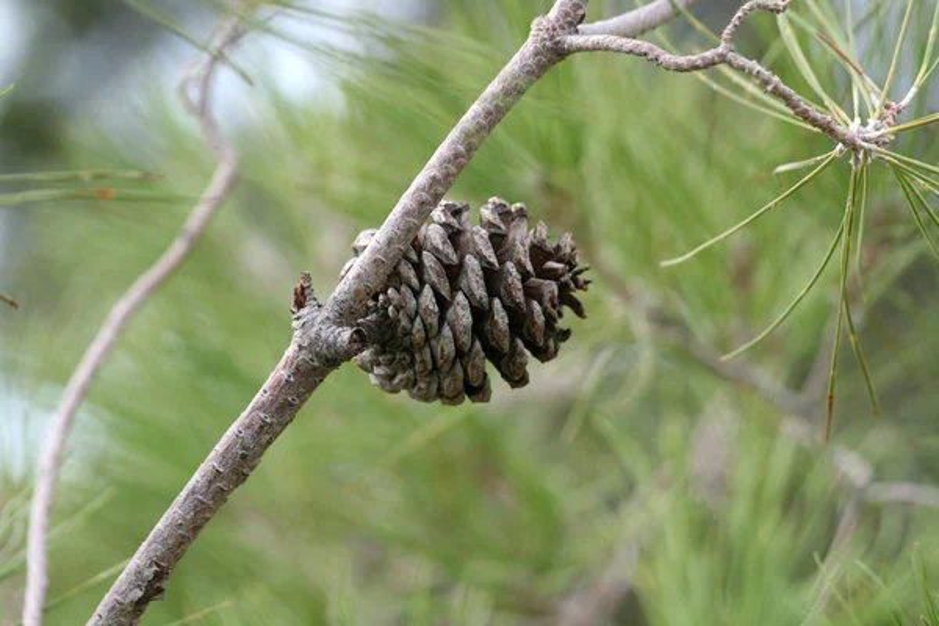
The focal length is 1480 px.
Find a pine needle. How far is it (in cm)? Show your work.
Position in the image: (841, 299)
Opposite edges: (825, 440), (853, 168)
Size in the image = sqrt((853 - 825)**2 + (440 - 168)**2) = 273 px
Physical size ~ 7.7 cm
Distance from the camera = focal length * physical size / size in the image = 1480 * 7.7 / 273 = 41.7 cm
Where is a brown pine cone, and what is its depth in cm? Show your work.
Position in the image: (473, 304)
Opposite edges: (373, 379), (570, 235)
Size in the image = sqrt((570 - 373)**2 + (379 - 235)**2) = 244 px
Physical size ~ 7.2 cm
Distance from the camera = focal length * physical size / size in the image = 1480 * 7.2 / 244 = 43.7 cm
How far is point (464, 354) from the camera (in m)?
0.430
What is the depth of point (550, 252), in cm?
44.4
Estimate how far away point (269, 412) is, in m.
0.396
